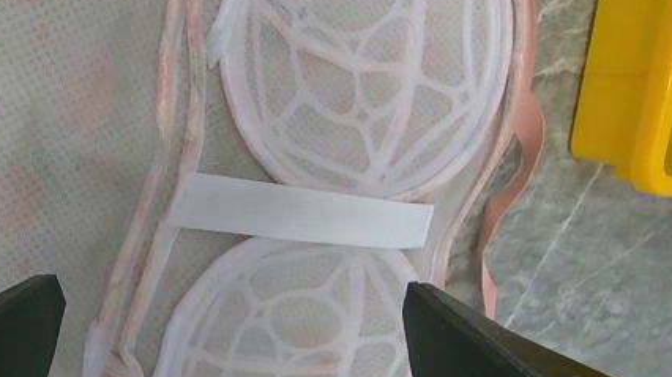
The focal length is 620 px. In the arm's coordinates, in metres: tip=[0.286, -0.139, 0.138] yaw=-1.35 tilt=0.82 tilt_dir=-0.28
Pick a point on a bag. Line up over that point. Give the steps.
Bag: at (360, 43)
Spot straight below the gripper: (104, 211)
Error right in the image ≈ 0.121 m
Error up in the image ≈ 0.074 m
Image right, in the arm's axes = (cos(yaw), sin(yaw)) = (cos(-1.35), sin(-1.35)) = (0.219, -0.976)
Image up, in the arm's axes = (-sin(yaw), cos(yaw)) = (0.976, 0.219)
Move = error right × image right + error up × image up = 0.121 × (0.219, -0.976) + 0.074 × (0.976, 0.219) = (0.099, -0.102) m
Target = tip + move = (0.286, -0.139) + (0.099, -0.102) = (0.385, -0.241) m
Length of the move = √(0.099² + (-0.102)²) = 0.142 m
Lined up to begin with (within 0.02 m)? 0.142 ≥ 0.02, so no
